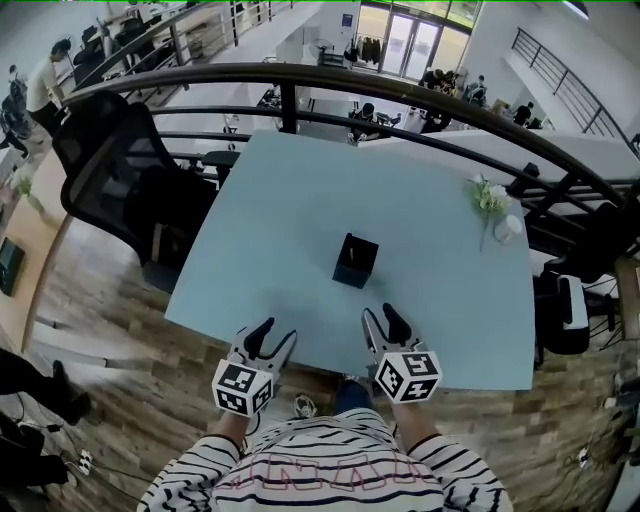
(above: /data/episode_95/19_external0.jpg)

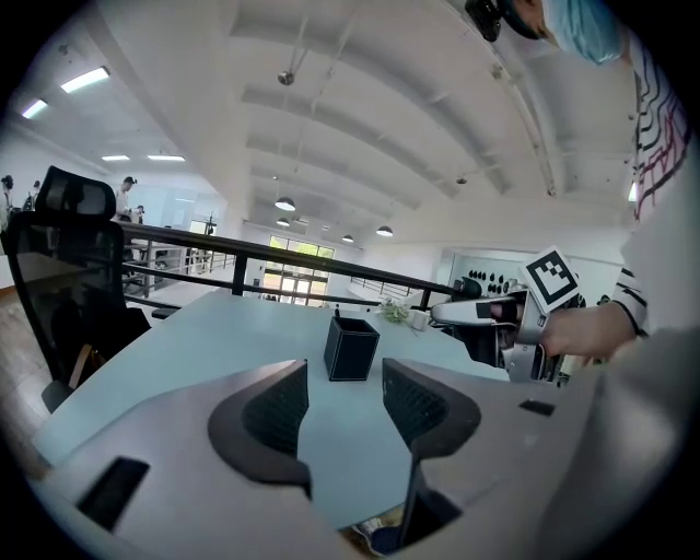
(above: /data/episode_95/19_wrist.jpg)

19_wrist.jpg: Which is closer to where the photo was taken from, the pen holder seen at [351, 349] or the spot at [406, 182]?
the pen holder seen at [351, 349]
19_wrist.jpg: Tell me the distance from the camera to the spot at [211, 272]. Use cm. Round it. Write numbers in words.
three hundred ninety-five centimetres
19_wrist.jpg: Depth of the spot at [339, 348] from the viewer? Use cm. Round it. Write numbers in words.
thirty-two centimetres
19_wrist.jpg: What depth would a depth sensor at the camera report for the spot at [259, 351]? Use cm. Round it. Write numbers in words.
thirty-seven centimetres
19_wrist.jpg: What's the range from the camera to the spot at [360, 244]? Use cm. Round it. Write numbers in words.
seven hundred fifty-six centimetres
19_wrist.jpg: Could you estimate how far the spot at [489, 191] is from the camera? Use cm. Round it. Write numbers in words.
three hundred forty-three centimetres
